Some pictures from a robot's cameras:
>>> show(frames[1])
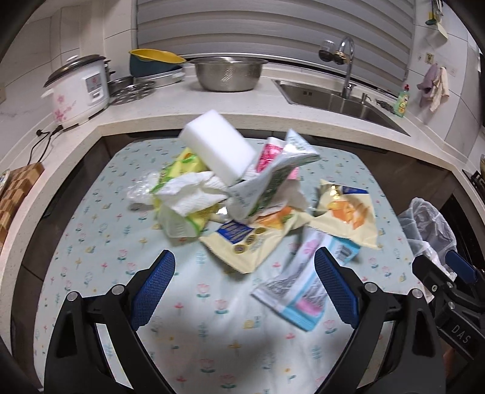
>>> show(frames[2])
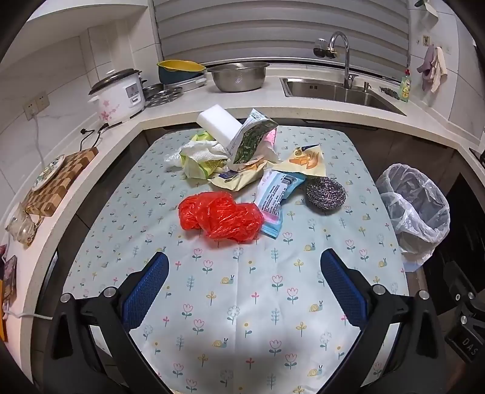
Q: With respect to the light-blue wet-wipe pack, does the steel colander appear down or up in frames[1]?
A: Up
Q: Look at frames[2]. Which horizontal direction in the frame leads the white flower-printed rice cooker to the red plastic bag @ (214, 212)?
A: Right
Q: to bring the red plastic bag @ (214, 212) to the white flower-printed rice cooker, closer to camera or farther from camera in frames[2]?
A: Farther
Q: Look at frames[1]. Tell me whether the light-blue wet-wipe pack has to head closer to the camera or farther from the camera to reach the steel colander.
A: Farther
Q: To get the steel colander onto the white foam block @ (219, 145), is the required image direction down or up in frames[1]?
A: Down
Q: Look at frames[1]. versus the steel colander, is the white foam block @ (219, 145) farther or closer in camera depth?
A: Closer
